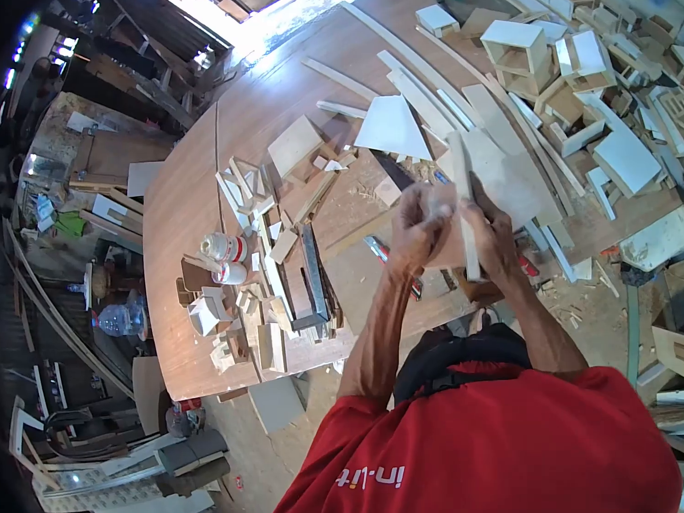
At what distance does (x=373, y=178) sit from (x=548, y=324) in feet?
1.645

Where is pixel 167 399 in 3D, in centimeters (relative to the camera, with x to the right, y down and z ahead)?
(-161.6, 120.2, 191.6)

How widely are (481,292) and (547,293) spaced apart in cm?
82.5

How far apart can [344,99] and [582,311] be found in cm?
133.9

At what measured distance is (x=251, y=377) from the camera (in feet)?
2.584

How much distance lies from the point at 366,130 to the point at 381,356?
0.532 m

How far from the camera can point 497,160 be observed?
19.07 inches

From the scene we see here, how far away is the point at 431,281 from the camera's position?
1.786ft

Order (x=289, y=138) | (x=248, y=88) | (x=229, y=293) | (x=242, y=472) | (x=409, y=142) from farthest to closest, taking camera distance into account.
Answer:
(x=242, y=472) > (x=248, y=88) > (x=229, y=293) > (x=289, y=138) > (x=409, y=142)

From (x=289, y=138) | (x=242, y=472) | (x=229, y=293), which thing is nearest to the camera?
(x=289, y=138)

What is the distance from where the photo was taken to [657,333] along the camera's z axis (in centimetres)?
67.6

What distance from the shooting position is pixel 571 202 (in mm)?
427

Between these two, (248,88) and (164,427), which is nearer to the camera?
(248,88)

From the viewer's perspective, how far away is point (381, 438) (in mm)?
257

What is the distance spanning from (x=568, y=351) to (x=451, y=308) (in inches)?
11.05

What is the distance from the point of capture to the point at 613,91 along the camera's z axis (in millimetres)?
326

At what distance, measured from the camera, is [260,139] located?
2.905 feet

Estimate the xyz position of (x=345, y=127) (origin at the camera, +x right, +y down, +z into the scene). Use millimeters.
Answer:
(-2, -352, 723)

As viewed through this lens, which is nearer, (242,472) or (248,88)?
(248,88)

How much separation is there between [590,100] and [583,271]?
2.874ft

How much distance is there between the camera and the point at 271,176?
82.5 centimetres

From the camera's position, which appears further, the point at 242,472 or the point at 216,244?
the point at 242,472

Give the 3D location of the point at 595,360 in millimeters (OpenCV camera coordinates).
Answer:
(1166, 498, 861)
